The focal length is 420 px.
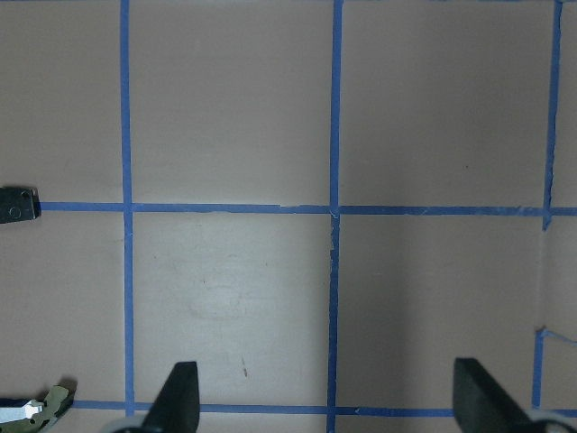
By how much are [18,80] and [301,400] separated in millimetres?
498

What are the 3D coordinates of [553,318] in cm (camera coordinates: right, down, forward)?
(30.4, 12.0, 48.5)

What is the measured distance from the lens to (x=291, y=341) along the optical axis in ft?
1.620

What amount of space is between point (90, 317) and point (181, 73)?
0.307 m

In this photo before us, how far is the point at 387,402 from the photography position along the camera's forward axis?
0.497 meters

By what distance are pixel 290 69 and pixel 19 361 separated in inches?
18.70

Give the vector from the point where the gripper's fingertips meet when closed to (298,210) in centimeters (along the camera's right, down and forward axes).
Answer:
(-0.4, -6.4, 32.2)

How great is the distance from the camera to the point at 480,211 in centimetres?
47.8

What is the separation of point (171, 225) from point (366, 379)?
29.3 centimetres

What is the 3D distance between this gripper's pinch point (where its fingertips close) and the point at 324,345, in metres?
0.347

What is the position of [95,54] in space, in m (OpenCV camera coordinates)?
(-0.225, -0.184, 0.474)

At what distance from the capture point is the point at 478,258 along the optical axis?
48.2 cm

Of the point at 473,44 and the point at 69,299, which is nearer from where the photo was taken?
the point at 473,44

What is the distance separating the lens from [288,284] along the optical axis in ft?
1.604

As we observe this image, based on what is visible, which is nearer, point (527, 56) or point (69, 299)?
point (527, 56)

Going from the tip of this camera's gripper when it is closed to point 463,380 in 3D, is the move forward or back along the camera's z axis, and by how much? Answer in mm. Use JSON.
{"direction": "back", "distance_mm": 23}

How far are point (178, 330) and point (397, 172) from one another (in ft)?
1.035

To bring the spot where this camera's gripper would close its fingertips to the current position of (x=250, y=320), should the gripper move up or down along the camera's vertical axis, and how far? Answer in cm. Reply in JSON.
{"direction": "down", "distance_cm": 6.6}

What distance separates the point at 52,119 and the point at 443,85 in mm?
448

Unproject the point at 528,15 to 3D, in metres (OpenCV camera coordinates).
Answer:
(0.263, -0.223, 0.462)

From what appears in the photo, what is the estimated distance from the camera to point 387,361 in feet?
1.618

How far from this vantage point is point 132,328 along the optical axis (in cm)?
49.6

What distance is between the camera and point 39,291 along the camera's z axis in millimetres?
495

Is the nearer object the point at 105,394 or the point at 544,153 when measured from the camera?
the point at 544,153

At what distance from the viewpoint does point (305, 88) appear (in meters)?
0.472
